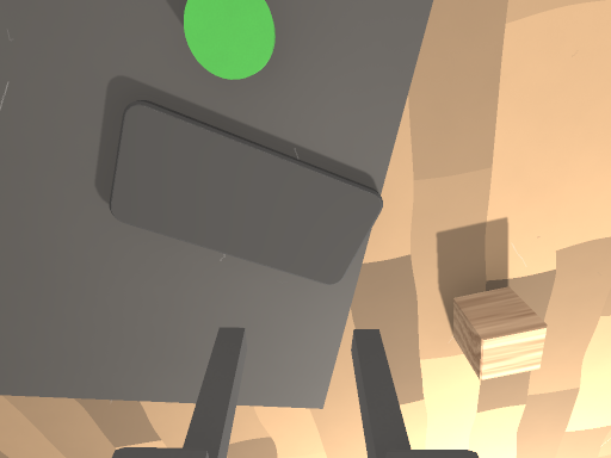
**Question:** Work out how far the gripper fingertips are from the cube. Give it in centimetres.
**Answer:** 17.7

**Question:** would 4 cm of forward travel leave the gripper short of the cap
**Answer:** Yes

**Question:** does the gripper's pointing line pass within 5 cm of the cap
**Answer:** No

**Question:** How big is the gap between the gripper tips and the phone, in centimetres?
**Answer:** 11.5

